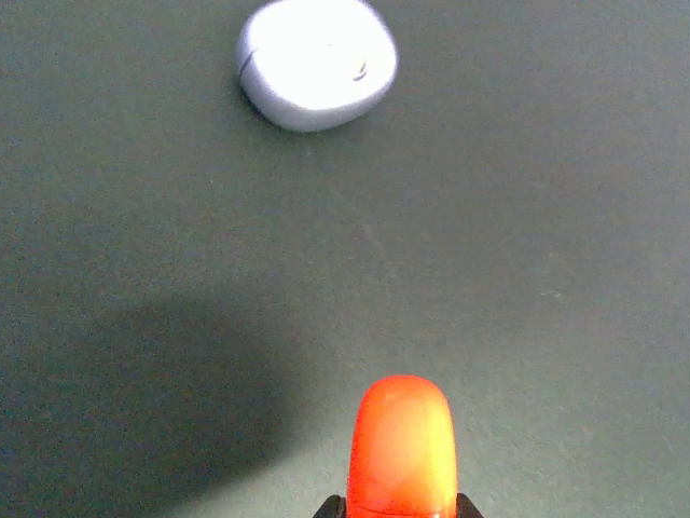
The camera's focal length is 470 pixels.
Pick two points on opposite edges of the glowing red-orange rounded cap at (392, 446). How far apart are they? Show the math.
Actual span ≈ 2.0 cm
Endpoints: (353, 446), (454, 446)
Span in the image = 454 − 353 = 101 px
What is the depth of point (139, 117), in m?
0.15
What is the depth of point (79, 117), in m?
0.14
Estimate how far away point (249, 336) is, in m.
0.15
